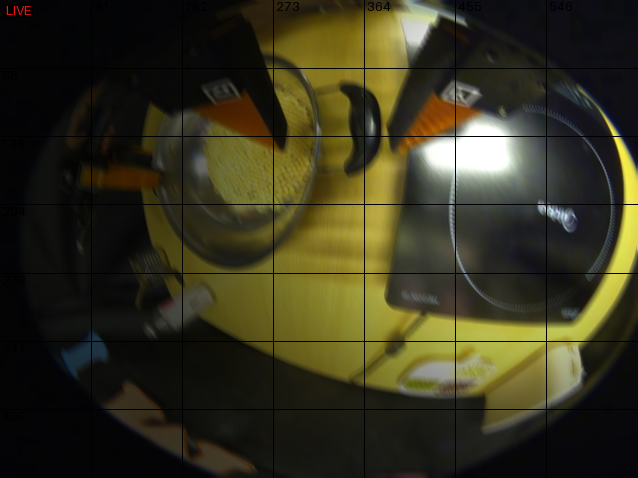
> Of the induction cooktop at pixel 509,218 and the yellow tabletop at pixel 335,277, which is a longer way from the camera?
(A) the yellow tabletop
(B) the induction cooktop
(A)
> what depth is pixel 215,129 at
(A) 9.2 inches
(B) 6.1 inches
(A)
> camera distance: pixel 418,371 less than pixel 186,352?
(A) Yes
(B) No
(A)
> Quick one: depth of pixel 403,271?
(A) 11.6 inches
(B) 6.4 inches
(B)
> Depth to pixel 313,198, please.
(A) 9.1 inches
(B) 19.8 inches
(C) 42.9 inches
(A)
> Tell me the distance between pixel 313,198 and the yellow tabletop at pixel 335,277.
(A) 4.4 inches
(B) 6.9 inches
(A)
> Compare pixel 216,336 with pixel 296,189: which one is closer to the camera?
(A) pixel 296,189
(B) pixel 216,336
(A)
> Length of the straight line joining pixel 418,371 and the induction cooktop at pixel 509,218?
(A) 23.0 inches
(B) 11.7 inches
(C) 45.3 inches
(B)
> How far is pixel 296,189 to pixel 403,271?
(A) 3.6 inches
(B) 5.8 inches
(B)
